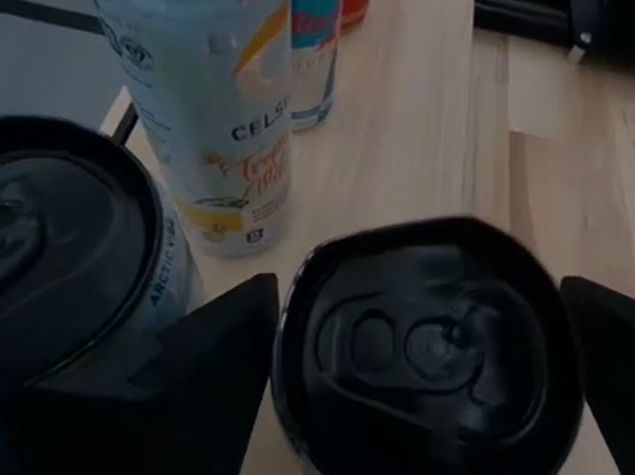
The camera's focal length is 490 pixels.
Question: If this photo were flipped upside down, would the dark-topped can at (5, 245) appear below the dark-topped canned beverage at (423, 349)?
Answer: Yes

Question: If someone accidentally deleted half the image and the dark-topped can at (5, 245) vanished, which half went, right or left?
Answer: Left

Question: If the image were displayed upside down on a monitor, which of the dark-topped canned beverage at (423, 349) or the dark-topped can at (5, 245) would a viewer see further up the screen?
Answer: The dark-topped canned beverage

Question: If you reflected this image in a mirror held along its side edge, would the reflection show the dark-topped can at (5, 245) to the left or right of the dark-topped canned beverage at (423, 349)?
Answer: Right

